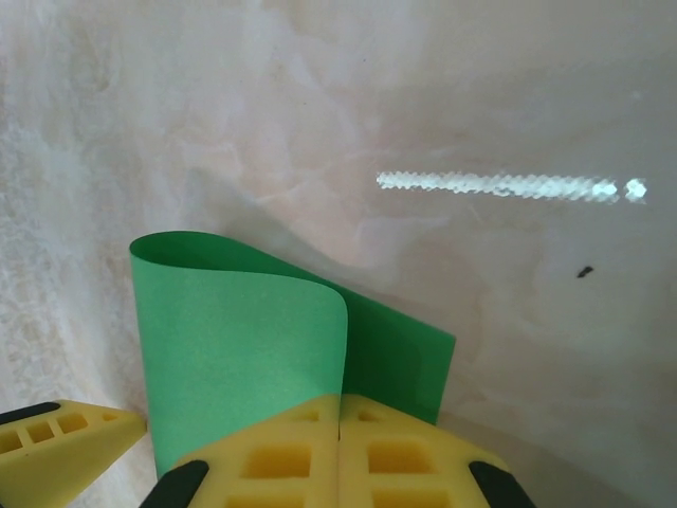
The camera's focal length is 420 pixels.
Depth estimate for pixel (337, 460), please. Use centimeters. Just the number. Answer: 6.4
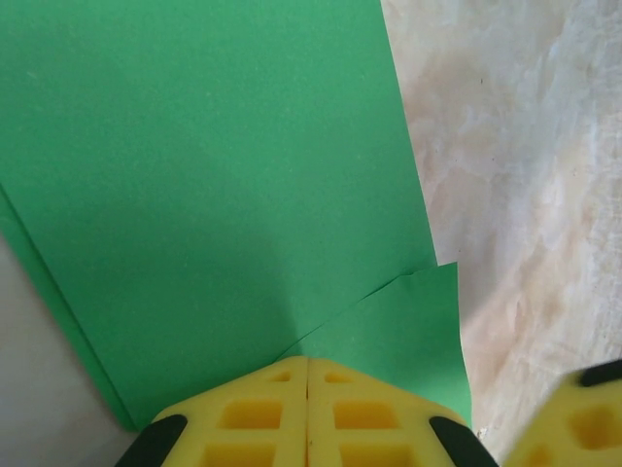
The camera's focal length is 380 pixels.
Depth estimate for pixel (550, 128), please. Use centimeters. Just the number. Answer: 18.6
